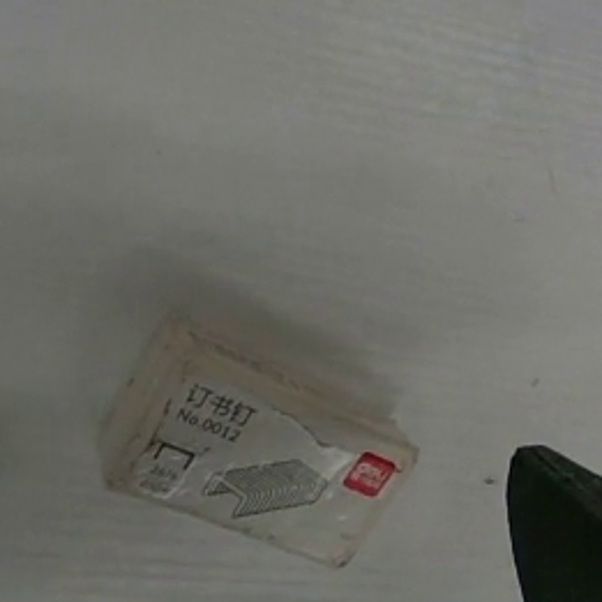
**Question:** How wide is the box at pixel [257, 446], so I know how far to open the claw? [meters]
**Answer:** 0.031 m

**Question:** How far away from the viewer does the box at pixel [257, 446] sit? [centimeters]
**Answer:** 16.5 cm

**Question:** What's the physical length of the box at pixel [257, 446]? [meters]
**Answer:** 0.056 m

